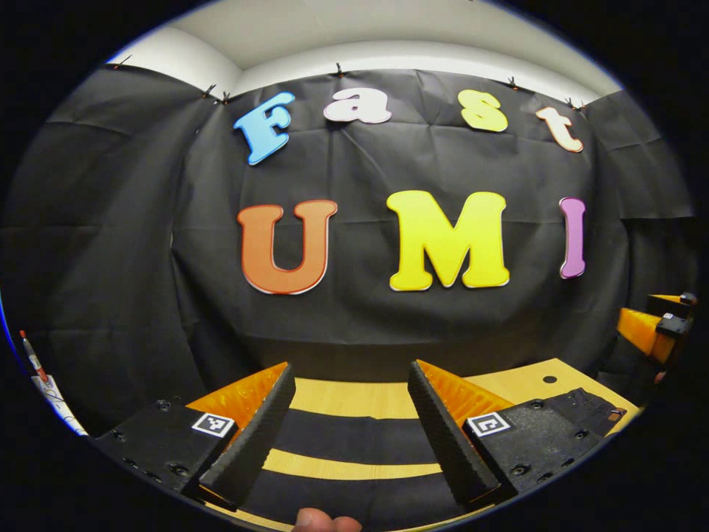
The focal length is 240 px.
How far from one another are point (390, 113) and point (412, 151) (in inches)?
8.21

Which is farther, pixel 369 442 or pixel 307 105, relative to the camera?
pixel 307 105

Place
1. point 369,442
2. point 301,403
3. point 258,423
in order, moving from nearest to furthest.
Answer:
point 258,423 < point 369,442 < point 301,403

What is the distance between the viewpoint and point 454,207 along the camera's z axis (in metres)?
0.616

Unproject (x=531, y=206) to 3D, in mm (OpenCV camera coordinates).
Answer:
(574, -223, 589)

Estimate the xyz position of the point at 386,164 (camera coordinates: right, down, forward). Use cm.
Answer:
(9.6, -34.9, 65.0)

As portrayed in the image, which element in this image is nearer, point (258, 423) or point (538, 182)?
point (258, 423)

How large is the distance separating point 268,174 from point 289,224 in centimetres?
22.6

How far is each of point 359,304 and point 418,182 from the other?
0.431 m

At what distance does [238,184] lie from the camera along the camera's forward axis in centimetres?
69.0

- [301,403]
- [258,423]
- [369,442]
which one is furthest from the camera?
[301,403]

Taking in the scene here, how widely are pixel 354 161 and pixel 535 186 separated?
2.024 ft

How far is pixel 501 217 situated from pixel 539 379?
0.638 m

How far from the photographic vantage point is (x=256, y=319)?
65.0cm

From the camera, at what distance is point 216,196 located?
687 millimetres

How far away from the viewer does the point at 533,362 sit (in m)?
0.618

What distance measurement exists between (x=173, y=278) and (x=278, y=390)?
81.2 centimetres

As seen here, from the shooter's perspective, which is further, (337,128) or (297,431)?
(337,128)

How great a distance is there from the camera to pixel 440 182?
2.053 ft

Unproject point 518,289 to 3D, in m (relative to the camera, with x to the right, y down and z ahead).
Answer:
(0.500, 0.078, 0.592)

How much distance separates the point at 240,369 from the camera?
2.331 ft

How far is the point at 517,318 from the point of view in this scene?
23.53 inches

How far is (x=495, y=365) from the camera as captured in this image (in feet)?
2.036
